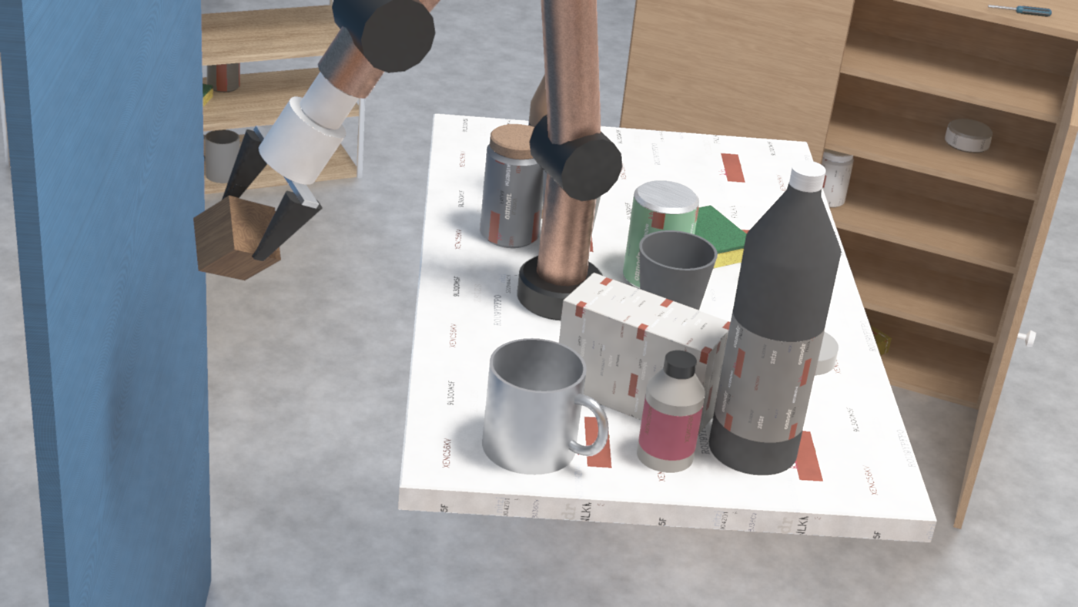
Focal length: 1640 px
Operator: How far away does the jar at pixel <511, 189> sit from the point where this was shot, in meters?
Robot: 1.86 metres.
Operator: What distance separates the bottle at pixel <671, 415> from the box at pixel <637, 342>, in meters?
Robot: 0.10 metres.
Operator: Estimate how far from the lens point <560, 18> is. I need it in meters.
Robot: 1.61 metres.
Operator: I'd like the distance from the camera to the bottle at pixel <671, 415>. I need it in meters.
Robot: 1.54 metres.
